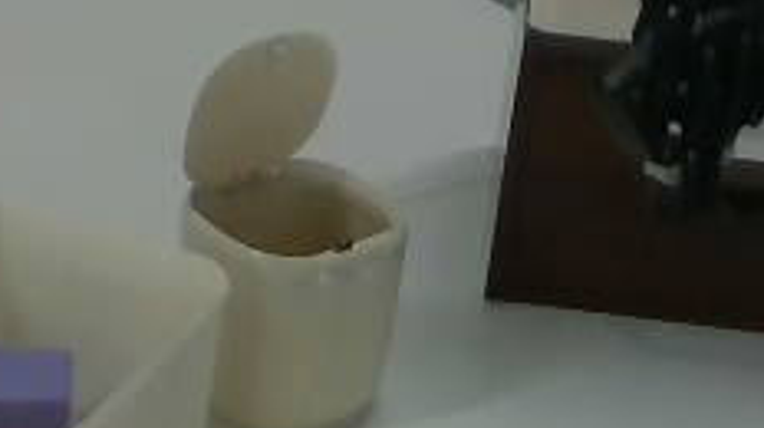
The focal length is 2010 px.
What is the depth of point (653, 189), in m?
1.025
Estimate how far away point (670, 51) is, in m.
0.962
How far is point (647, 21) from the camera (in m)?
0.963
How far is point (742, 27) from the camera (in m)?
0.980
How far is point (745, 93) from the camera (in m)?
1.002
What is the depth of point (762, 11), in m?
0.990
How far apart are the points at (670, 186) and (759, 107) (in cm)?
6.2
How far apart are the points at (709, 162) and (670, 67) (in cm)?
7.7
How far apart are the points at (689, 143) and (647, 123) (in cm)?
3.7
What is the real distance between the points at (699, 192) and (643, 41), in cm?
10.8
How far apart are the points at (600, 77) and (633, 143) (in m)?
0.049
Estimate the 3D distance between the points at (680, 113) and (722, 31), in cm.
4.5
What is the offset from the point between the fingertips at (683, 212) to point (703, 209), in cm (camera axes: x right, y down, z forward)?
1.0, -0.2, 0.0
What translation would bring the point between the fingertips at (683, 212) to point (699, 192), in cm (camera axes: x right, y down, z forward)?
0.8, -1.0, -0.2
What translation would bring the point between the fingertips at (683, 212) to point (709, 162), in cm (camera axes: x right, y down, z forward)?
1.1, -2.4, -1.6
